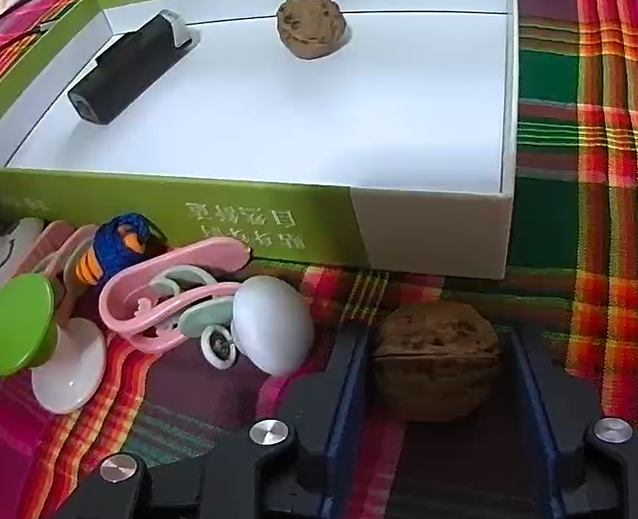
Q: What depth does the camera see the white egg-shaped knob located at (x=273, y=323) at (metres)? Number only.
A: 0.121
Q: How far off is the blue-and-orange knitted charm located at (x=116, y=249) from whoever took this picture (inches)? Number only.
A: 5.9
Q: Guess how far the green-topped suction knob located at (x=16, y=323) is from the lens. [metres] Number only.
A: 0.130
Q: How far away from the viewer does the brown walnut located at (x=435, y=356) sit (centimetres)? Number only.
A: 10.6
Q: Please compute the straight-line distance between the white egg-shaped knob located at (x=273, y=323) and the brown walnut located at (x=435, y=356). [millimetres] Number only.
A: 39
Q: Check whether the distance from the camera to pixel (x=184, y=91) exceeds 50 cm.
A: No.
